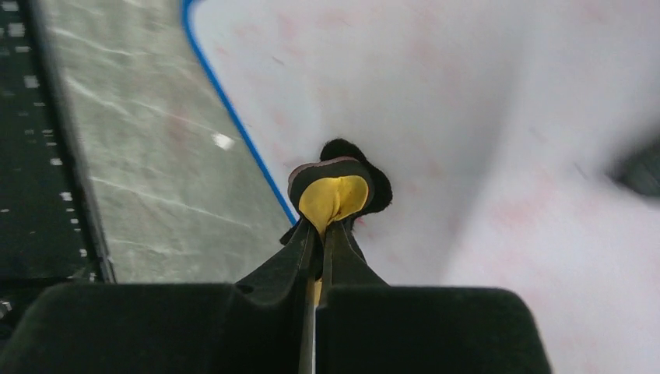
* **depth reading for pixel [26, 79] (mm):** 159
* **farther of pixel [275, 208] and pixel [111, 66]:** pixel [275, 208]
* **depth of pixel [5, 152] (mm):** 170
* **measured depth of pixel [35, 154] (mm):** 173
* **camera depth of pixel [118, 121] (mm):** 175
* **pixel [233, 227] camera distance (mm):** 215
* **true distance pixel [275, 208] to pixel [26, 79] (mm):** 138
